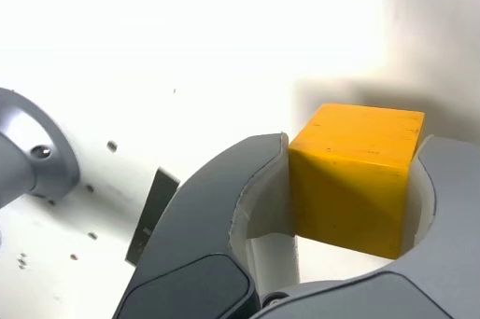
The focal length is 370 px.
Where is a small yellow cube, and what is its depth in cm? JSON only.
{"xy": [358, 175], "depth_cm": 11.0}
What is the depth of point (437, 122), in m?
0.186
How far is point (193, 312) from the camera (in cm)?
6.6
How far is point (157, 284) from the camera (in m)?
0.072
